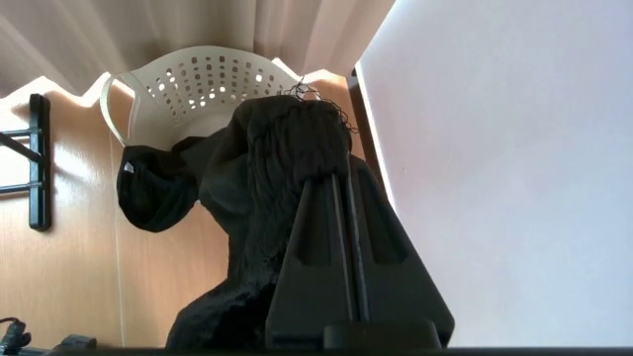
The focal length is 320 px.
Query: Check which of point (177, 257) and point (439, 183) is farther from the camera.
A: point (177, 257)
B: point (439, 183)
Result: A
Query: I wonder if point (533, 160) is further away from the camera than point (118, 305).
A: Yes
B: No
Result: B
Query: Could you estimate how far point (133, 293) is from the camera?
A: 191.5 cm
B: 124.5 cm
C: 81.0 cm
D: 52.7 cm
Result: C
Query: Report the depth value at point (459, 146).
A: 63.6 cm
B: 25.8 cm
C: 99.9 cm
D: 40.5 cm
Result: A
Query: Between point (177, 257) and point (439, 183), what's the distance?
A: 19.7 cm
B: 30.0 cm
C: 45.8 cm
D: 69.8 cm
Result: D
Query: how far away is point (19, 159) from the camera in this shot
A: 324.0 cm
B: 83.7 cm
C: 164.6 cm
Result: B
